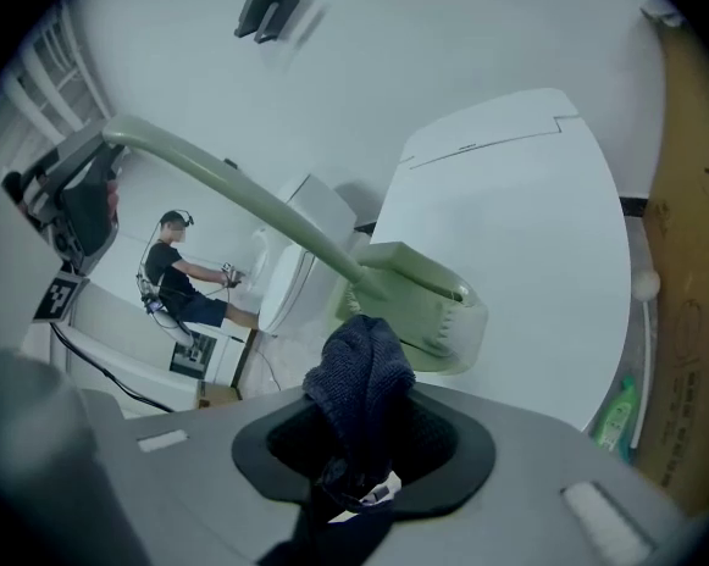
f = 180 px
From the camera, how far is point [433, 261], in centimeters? 15.1 cm
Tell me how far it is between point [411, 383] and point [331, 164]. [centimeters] 99.9 cm
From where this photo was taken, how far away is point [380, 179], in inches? 32.0 in
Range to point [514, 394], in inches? 4.6 in
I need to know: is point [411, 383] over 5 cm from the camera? Yep
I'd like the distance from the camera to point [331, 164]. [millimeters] 831 mm
